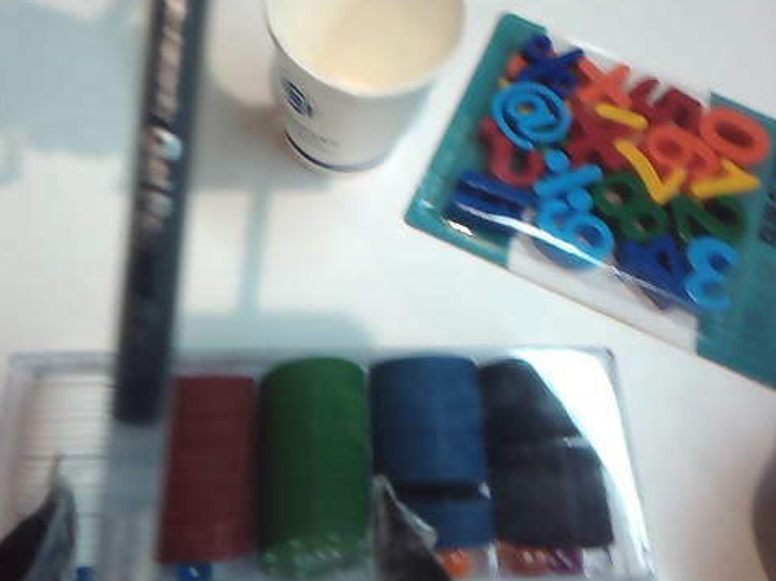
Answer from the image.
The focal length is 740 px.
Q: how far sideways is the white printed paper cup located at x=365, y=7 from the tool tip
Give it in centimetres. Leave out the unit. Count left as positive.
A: -3.5
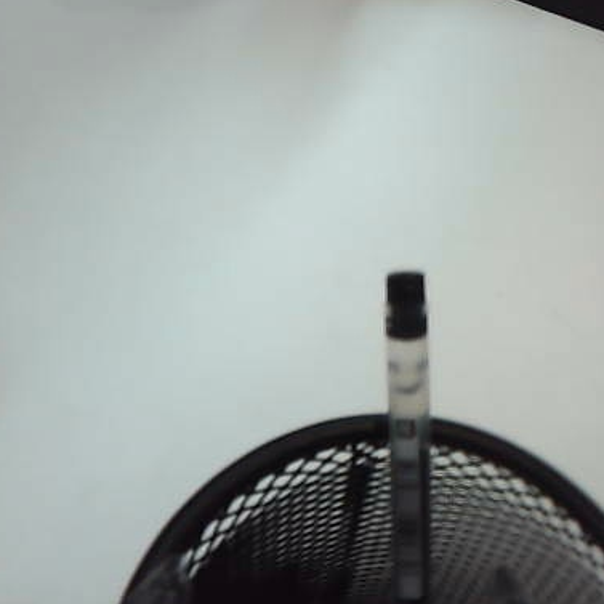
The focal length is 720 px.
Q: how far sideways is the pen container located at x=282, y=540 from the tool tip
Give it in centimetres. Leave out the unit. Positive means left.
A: +1.5
